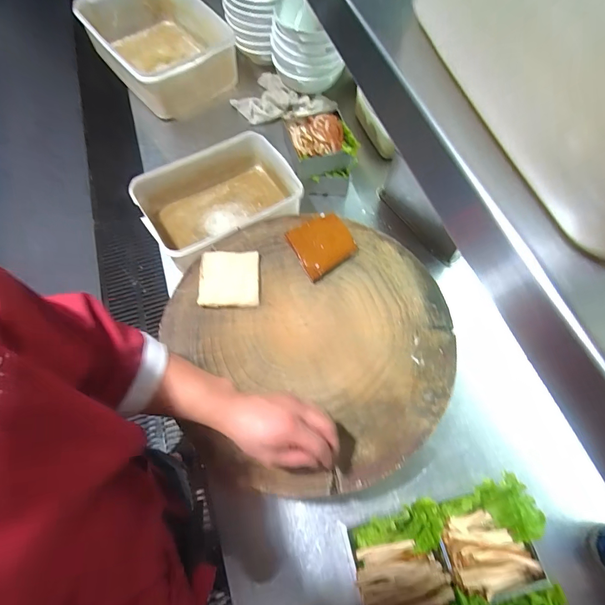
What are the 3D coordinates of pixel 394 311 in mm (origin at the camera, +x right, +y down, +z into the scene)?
(152, 14, 630)

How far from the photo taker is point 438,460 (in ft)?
1.980

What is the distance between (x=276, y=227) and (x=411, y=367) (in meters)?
0.339

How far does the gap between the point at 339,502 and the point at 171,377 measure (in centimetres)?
33.1

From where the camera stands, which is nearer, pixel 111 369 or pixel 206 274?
pixel 111 369

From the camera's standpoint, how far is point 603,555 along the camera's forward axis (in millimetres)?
534

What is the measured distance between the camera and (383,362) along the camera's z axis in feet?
1.946

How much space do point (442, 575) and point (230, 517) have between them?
0.981 ft

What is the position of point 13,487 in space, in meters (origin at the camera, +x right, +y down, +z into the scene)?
(-0.169, 0.108, 0.222)

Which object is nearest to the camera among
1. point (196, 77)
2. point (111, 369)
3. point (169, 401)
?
point (111, 369)

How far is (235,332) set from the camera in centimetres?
60.9

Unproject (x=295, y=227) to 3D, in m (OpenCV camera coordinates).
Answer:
(-0.012, -0.132, 0.676)

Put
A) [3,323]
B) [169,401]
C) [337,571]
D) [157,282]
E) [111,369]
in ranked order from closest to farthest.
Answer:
1. [3,323]
2. [111,369]
3. [169,401]
4. [337,571]
5. [157,282]

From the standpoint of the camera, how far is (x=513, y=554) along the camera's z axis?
0.514 metres

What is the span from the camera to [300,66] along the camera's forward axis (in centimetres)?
86.7

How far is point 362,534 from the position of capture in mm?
539

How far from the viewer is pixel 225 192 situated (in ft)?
2.765

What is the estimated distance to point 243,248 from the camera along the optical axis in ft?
2.200

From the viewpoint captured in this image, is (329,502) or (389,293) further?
(389,293)

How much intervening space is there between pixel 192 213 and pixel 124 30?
0.667m

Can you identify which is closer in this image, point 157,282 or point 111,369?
point 111,369

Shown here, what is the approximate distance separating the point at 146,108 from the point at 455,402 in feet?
3.093

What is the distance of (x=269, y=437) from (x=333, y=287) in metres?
0.296
